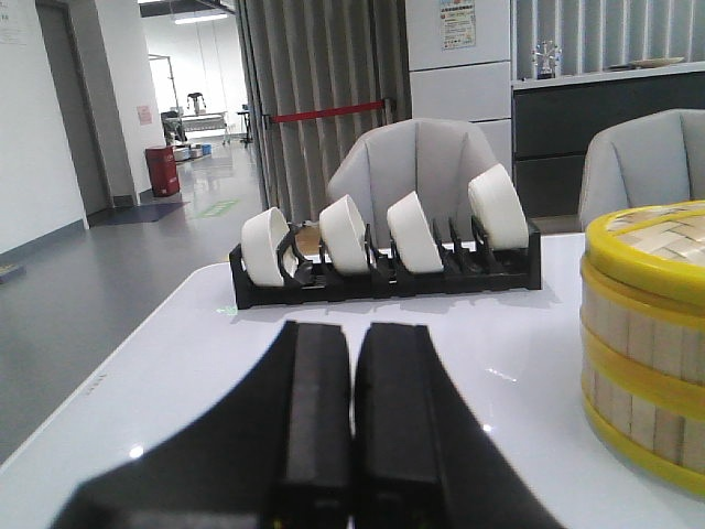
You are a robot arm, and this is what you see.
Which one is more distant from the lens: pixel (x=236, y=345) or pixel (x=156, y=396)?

pixel (x=236, y=345)

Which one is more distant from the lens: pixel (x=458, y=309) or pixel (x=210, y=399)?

pixel (x=458, y=309)

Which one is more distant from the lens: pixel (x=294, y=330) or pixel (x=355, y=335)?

pixel (x=355, y=335)

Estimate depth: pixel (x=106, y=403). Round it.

53 centimeters

